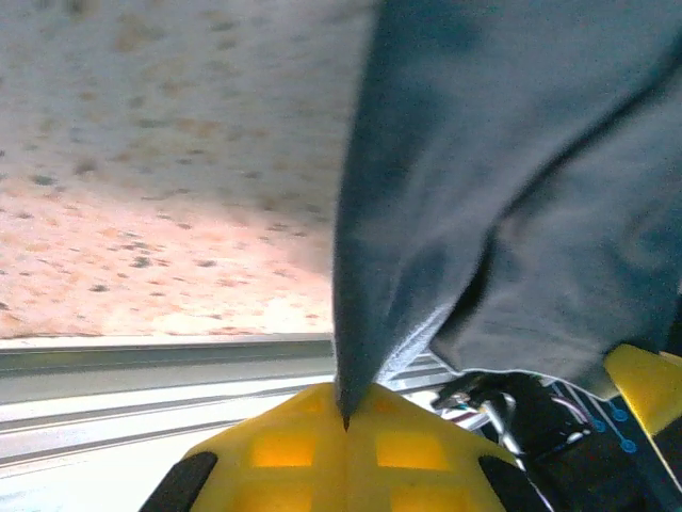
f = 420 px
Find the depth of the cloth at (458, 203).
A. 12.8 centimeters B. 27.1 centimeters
A.
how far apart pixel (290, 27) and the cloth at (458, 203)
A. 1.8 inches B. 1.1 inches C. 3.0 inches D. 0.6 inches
C.
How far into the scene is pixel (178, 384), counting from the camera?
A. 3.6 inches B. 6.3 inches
B.
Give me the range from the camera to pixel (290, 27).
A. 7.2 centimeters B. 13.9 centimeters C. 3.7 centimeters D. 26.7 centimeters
A.
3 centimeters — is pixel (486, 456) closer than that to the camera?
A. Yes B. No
B.
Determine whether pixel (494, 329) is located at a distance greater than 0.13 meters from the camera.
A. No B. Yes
B.
